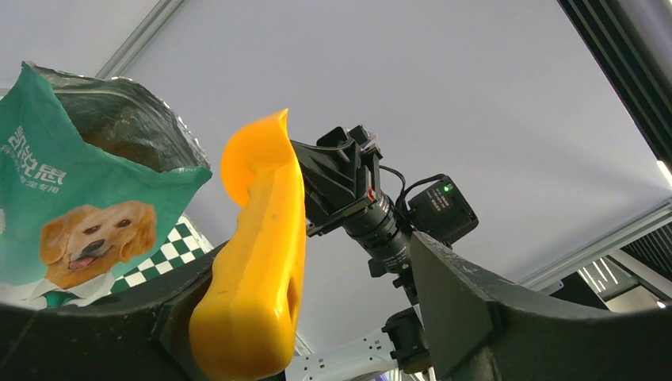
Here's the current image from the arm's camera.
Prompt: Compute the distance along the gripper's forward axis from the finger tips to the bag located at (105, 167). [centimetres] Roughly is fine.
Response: 12 cm.

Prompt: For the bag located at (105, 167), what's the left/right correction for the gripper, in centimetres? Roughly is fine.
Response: Left by 20 cm.

